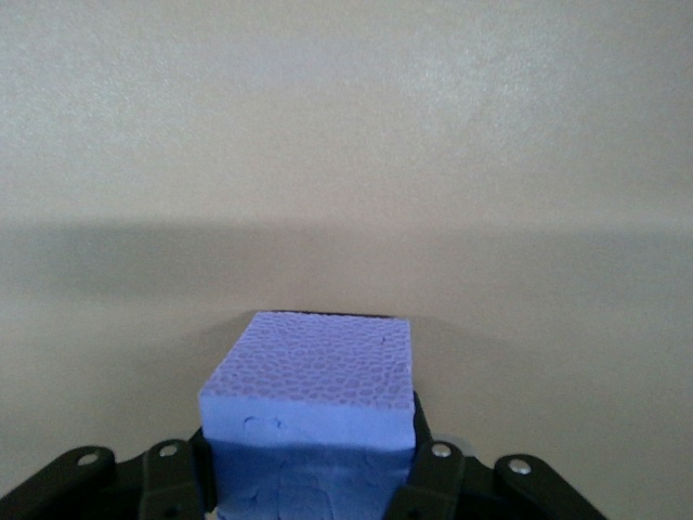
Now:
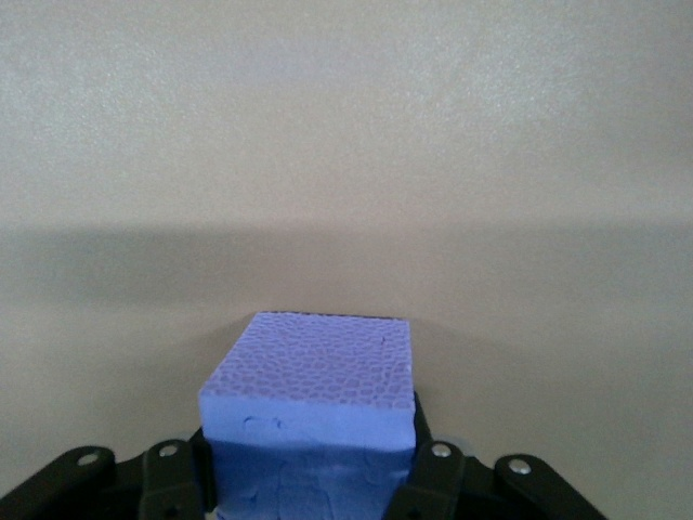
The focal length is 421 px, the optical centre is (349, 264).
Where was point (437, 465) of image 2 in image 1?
on the gripper
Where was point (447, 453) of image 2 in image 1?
on the gripper
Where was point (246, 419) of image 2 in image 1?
moved
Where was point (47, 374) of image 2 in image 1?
[48, 370]
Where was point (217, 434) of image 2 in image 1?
on the gripper
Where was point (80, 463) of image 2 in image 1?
on the gripper
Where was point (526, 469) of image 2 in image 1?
on the gripper
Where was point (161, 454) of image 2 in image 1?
on the gripper
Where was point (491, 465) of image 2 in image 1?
on the gripper
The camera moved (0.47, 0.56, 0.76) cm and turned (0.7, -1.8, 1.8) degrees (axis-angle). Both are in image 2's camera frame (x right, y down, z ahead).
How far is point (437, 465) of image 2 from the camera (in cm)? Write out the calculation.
Same point in image 1: it moves with the camera, so can't triangulate
Depth by eye ≈ 10.8 cm
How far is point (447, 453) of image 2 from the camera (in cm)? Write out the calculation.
Same point in image 1: it moves with the camera, so can't triangulate
Depth by eye ≈ 11.3 cm
